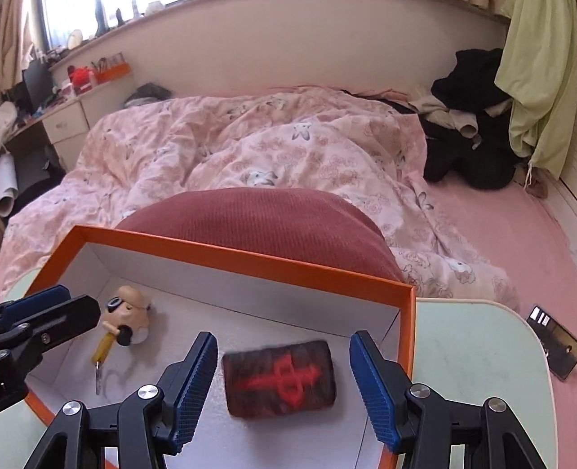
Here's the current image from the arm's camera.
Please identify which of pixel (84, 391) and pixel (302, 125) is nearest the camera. pixel (84, 391)
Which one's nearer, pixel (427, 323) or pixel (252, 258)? pixel (252, 258)
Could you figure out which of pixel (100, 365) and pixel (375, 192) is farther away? pixel (375, 192)
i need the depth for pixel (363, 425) around 13.3 centimetres
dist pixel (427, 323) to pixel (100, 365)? around 25.9 centimetres
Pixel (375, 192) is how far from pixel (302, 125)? around 25.7 centimetres
